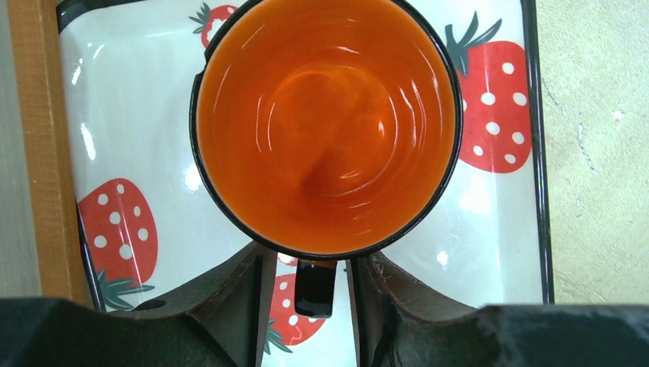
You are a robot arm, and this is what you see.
depth of the point at [40, 50]: 16.5 cm
distance between the point at [88, 241] and the point at [474, 281]: 23.0 cm
Euclidean distance the point at [125, 289] to the point at [583, 231]: 28.1 cm
the point at [583, 231] observed depth: 19.3 cm
distance camera to the point at [595, 225]: 19.2 cm
